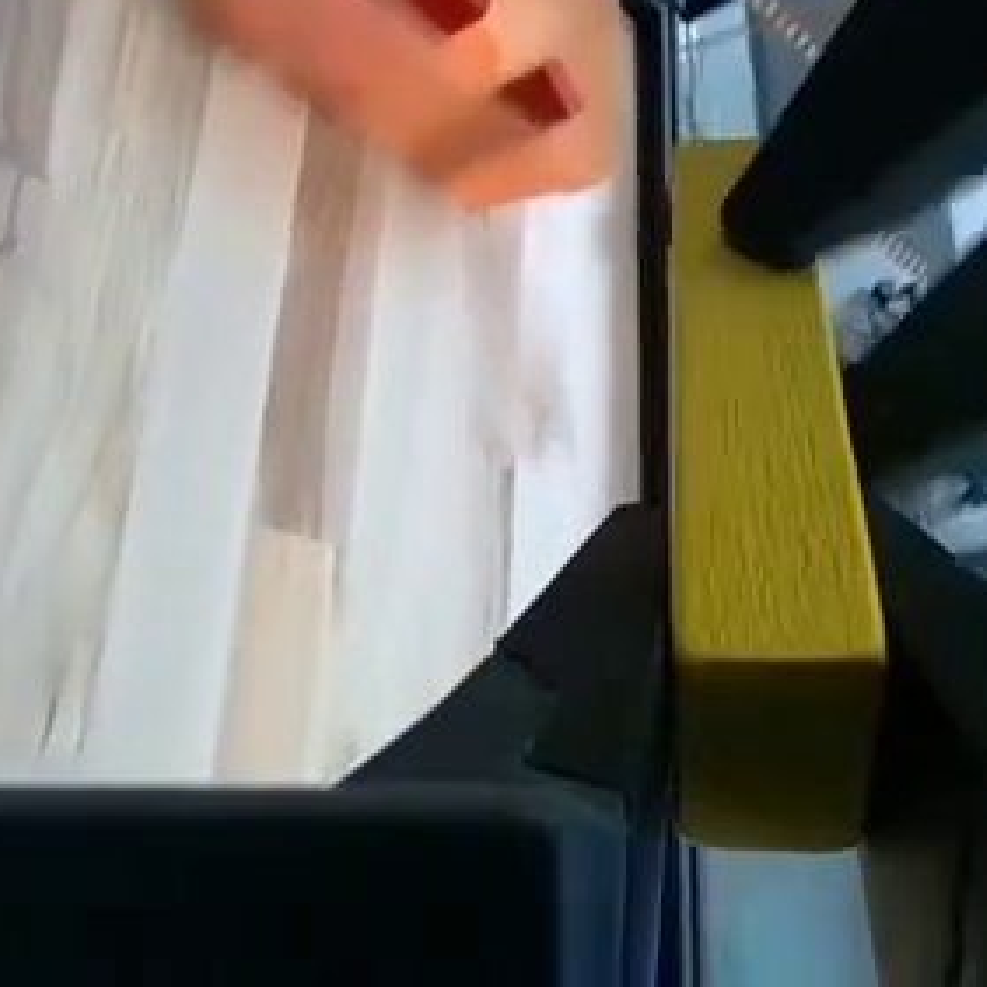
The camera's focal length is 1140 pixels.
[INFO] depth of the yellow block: 8.4 centimeters.
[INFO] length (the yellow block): 5.4 centimeters.
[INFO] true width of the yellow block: 1.5 centimeters.
